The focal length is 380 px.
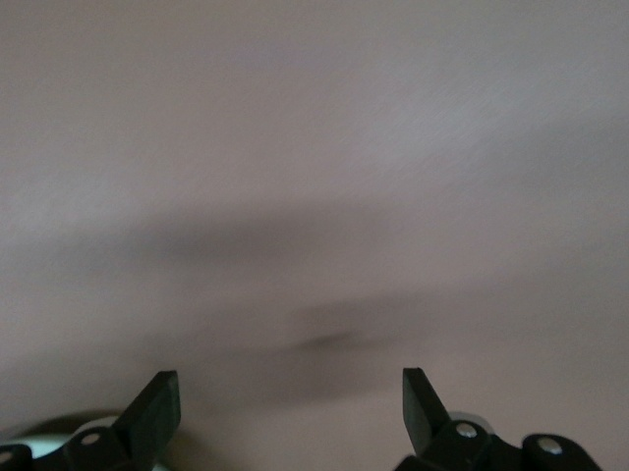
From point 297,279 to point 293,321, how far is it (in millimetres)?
24

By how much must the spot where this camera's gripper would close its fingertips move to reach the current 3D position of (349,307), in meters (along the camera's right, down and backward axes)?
(0.029, -0.021, -0.043)

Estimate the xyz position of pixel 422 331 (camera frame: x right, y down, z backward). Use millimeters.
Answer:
(58, 52, -208)

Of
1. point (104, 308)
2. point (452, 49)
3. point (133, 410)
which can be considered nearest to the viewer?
point (133, 410)

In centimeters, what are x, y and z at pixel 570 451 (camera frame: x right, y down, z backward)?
(6.2, 5.3, -9.2)

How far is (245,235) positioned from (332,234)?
0.047 m

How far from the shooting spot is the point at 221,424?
0.721 ft

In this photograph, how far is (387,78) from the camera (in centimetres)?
18.9

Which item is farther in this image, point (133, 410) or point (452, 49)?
point (452, 49)

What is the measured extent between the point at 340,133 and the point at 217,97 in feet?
0.215

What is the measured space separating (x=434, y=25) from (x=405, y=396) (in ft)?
0.563

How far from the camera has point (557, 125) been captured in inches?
7.47

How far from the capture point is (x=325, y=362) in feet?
0.697

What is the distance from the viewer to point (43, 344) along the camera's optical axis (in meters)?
0.216

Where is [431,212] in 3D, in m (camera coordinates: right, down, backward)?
(0.060, -0.013, -0.198)

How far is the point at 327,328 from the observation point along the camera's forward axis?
20.9 centimetres

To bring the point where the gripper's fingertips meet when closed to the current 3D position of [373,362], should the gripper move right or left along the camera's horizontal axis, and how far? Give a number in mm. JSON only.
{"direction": "right", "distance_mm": 43}

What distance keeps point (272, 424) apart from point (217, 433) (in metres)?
0.033

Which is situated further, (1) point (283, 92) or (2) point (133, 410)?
(1) point (283, 92)

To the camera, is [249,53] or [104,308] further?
[104,308]

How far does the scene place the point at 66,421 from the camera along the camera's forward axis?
0.730 ft

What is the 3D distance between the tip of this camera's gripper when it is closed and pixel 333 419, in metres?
0.073

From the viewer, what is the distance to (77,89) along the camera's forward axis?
0.640ft

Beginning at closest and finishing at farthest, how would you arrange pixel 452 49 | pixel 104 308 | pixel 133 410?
pixel 133 410
pixel 452 49
pixel 104 308

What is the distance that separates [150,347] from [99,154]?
0.110m

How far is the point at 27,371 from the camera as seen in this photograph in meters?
0.218

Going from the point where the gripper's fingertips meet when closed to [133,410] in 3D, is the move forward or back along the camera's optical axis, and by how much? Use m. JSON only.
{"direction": "back", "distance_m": 0.046}
